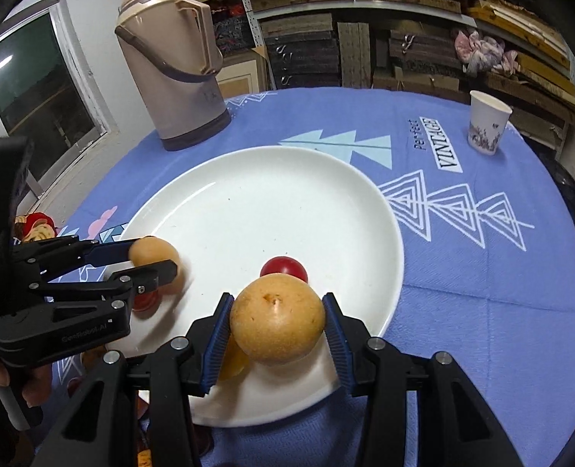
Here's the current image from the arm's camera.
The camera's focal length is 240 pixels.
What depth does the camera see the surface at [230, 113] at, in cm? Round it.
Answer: 46 centimeters
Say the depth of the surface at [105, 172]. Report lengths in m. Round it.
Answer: 1.02 meters
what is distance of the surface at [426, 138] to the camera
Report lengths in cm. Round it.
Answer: 28 centimeters
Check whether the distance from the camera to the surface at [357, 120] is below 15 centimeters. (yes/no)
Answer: No
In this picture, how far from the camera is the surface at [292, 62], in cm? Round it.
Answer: 105 centimeters
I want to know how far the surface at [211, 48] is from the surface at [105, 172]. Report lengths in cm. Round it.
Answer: 116 centimeters
